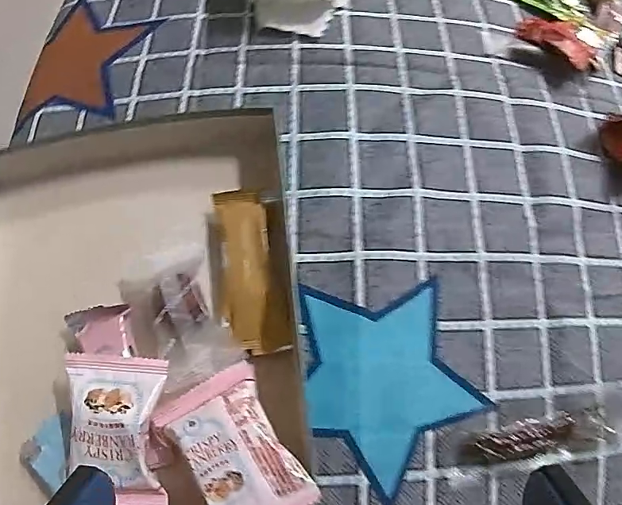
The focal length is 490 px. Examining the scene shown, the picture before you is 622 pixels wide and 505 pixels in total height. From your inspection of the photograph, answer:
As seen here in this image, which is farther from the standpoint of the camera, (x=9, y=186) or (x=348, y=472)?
(x=9, y=186)

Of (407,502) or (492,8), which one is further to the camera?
(492,8)

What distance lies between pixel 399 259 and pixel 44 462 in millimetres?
247

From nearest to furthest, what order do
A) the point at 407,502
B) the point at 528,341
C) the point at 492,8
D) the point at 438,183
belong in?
the point at 407,502 < the point at 528,341 < the point at 438,183 < the point at 492,8

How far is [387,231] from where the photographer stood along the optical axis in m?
0.304

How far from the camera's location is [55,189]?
1.011ft

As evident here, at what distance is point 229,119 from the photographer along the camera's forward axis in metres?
0.300

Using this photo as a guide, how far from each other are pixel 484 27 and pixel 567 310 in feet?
0.825

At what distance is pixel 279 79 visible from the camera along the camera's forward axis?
34.4 centimetres

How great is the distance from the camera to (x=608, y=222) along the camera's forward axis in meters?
0.314

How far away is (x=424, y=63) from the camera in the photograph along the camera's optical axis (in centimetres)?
35.5

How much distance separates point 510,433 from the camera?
0.260 metres

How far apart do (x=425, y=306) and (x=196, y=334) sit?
0.136 m

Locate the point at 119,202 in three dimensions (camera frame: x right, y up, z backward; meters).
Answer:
(-0.125, 0.036, -0.305)

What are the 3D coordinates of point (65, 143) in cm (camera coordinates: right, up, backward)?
(-16.2, 7.8, -29.2)

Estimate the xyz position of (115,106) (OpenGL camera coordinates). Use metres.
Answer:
(-0.145, 0.113, -0.336)

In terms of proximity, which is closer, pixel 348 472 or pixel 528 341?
pixel 348 472

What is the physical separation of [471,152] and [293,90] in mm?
133

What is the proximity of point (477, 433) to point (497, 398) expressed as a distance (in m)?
0.025

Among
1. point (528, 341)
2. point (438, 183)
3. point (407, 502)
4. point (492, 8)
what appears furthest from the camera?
point (492, 8)

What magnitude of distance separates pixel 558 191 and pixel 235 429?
0.270m

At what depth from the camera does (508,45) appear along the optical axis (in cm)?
36.9

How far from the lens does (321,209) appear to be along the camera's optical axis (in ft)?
1.012
